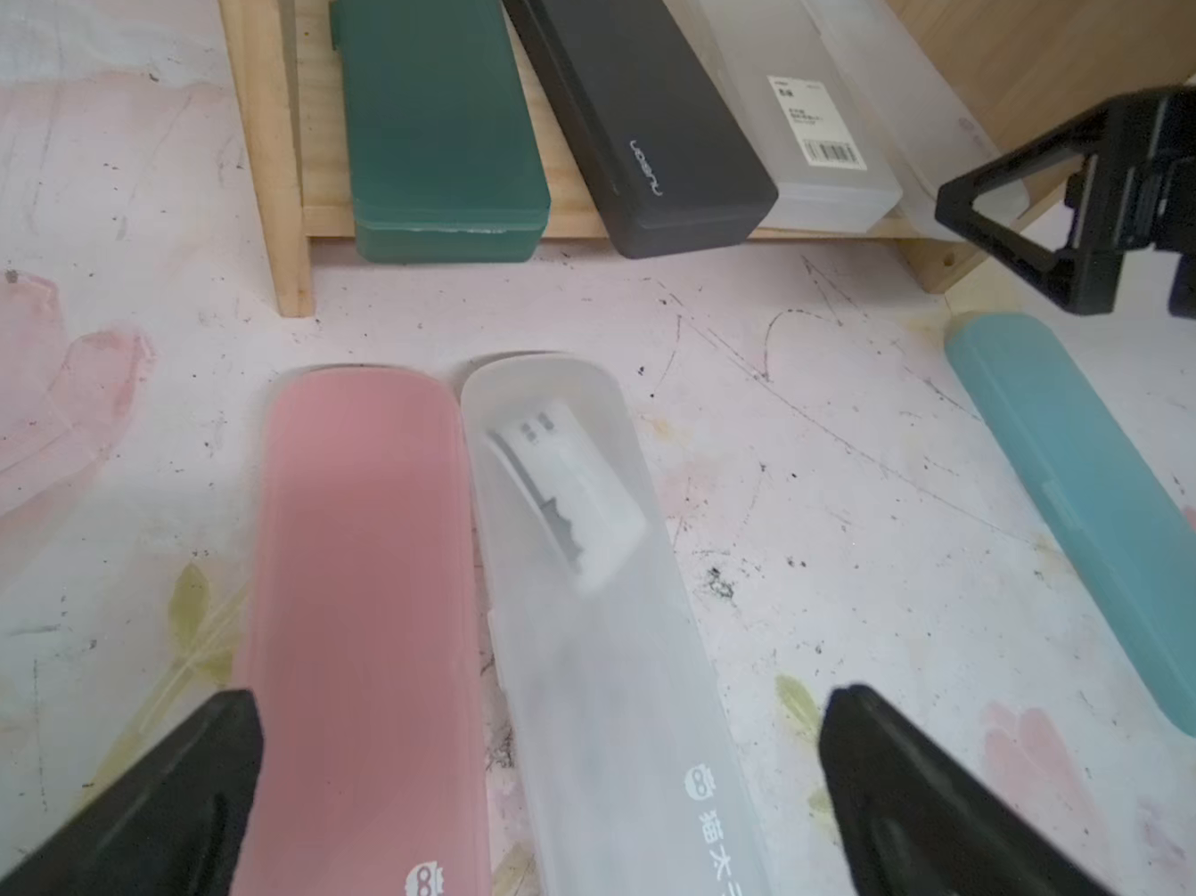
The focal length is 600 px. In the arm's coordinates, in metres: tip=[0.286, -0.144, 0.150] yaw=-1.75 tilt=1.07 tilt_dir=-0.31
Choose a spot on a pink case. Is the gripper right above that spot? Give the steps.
Pink case: pixel (365, 844)
Going straight down, the gripper lands at: (458, 766)
Error right in the picture ≈ -0.026 m
Error up in the picture ≈ -0.019 m
Picture right, in the arm's axes = (cos(yaw), sin(yaw)) = (cos(-1.75), sin(-1.75)) = (-0.178, -0.984)
Picture up, in the arm's axes = (-sin(yaw), cos(yaw)) = (0.984, -0.178)
Move = error right * picture right + error up * picture up = -0.026 * (-0.178, -0.984) + (-0.019) * (0.984, -0.178) = (-0.014, 0.029) m
New position = tip + move = (0.286, -0.144) + (-0.014, 0.029) = (0.272, -0.115) m
Distance to move = sqrt((-0.014)^2 + 0.029^2) = 0.032 m
Lined up (within 0.02 m)? 0.032 >= 0.02, so no
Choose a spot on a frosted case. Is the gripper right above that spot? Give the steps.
Frosted case: pixel (626, 759)
Going straight down, the gripper lands at: (458, 766)
Error right in the picture ≈ 0.062 m
Error up in the picture ≈ 0.003 m
Picture right, in the arm's axes = (cos(yaw), sin(yaw)) = (cos(-1.75), sin(-1.75)) = (-0.178, -0.984)
Picture up, in the arm's axes = (-sin(yaw), cos(yaw)) = (0.984, -0.178)
Move = error right * picture right + error up * picture up = 0.062 * (-0.178, -0.984) + 0.003 * (0.984, -0.178) = (-0.008, -0.062) m
New position = tip + move = (0.286, -0.144) + (-0.008, -0.062) = (0.278, -0.206) m
Distance to move = sqrt((-0.008)^2 + (-0.062)^2) = 0.063 m
Lined up (within 0.02 m)? 0.063 >= 0.02, so no
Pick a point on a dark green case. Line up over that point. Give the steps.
Dark green case: pixel (448, 180)
Going straight down, the gripper lands at: (458, 766)
Error right in the picture ≈ -0.025 m
Error up in the picture ≈ 0.158 m
Picture right, in the arm's axes = (cos(yaw), sin(yaw)) = (cos(-1.75), sin(-1.75)) = (-0.178, -0.984)
Picture up, in the arm's axes = (-sin(yaw), cos(yaw)) = (0.984, -0.178)
Move = error right * picture right + error up * picture up = -0.025 * (-0.178, -0.984) + 0.158 * (0.984, -0.178) = (0.160, -0.004) m
New position = tip + move = (0.286, -0.144) + (0.160, -0.004) = (0.446, -0.148) m
Distance to move = sqrt(0.160^2 + (-0.004)^2) = 0.160 m
Lined up to begin with (within 0.02 m)? 0.160 >= 0.02, so no
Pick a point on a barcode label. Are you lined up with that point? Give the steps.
Barcode label: pixel (811, 113)
Going straight down, the gripper lands at: (458, 766)
Error right in the picture ≈ 0.136 m
Error up in the picture ≈ 0.241 m
Picture right, in the arm's axes = (cos(yaw), sin(yaw)) = (cos(-1.75), sin(-1.75)) = (-0.178, -0.984)
Picture up, in the arm's axes = (-sin(yaw), cos(yaw)) = (0.984, -0.178)
Move = error right * picture right + error up * picture up = 0.136 * (-0.178, -0.984) + 0.241 * (0.984, -0.178) = (0.213, -0.177) m
New position = tip + move = (0.286, -0.144) + (0.213, -0.177) = (0.499, -0.321) m
Distance to move = sqrt(0.213^2 + (-0.177)^2) = 0.277 m
Lined up (within 0.02 m)? 0.277 >= 0.02, so no
